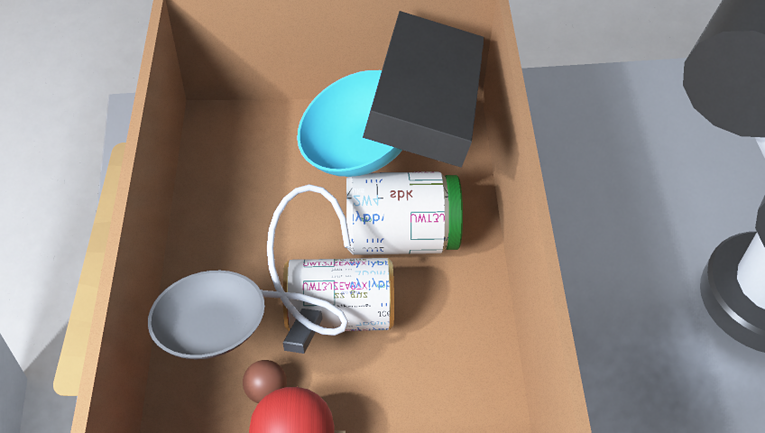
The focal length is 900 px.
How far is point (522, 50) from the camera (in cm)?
231.3
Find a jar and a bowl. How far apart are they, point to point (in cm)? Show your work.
Jar: at (404, 213), depth ≈ 94.3 cm
Bowl: at (343, 128), depth ≈ 102.0 cm
Offset across the image ≈ 11.7 cm
Depth offset = 102.0 − 94.3 = 7.7 cm
Straight-line distance = √(offset across the image² + depth offset²) = √(11.7² + 7.7²) = 14.0 cm
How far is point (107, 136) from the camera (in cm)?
111.3
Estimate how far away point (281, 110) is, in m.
1.143
